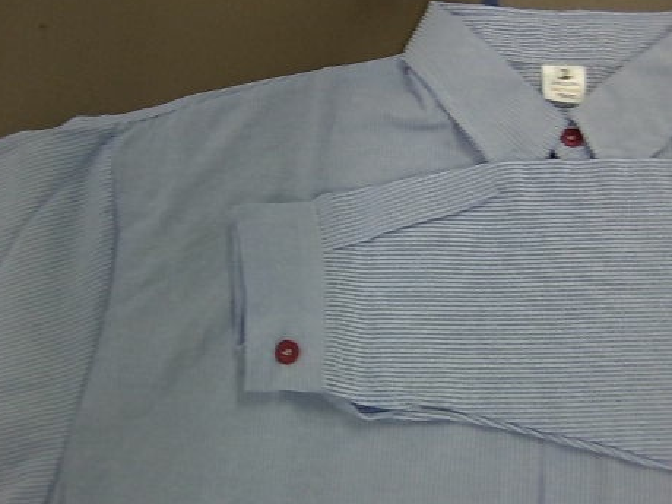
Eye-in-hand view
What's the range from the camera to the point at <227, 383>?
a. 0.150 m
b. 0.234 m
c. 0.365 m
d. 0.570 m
c
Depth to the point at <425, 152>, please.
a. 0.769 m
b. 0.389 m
b
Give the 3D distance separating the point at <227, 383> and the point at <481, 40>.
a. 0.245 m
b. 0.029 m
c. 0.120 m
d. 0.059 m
a
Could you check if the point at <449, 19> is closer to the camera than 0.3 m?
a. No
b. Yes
a
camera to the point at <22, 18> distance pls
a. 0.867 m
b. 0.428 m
b
